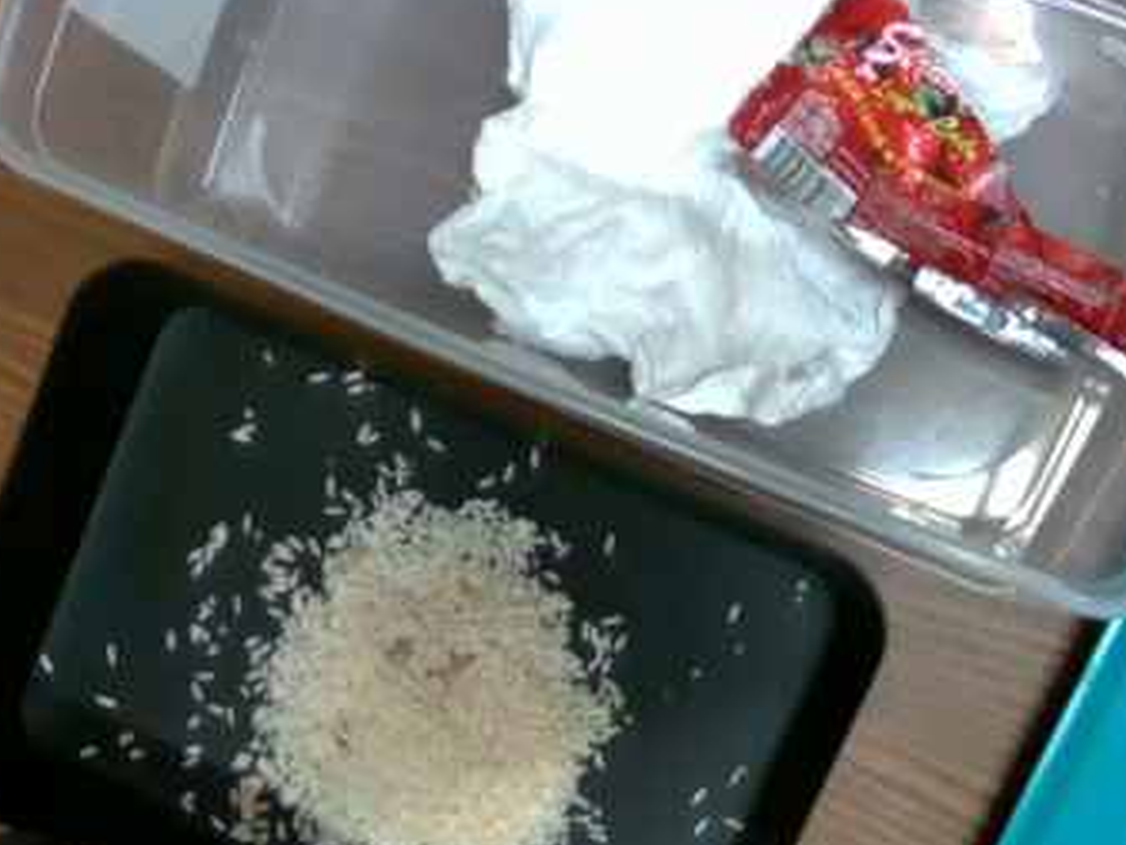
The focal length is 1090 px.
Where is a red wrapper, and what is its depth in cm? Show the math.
Location: (860, 128)
Edges: (797, 52), (1111, 366)
Apparent size = √((1111 − 797)² + (366 − 52)²) = 444 px
Actual size ≈ 12.6 cm
Distance = focal length × actual size / apparent size = 1090 × 12.6 / 444 = 30.9 cm
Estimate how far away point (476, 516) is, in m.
0.364
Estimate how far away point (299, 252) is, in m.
0.366
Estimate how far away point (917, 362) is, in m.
0.343
